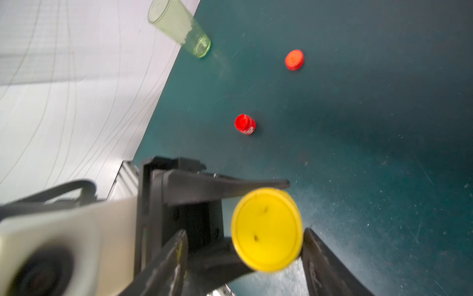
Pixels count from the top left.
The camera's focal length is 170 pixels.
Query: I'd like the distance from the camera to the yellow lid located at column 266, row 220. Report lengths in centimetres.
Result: about 8.0 cm
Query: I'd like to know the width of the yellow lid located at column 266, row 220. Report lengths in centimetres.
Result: about 3.4 cm
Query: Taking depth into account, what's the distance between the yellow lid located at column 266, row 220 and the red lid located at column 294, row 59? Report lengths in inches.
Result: about 12.6 in
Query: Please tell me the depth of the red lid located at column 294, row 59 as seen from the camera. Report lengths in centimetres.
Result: about 32.1 cm
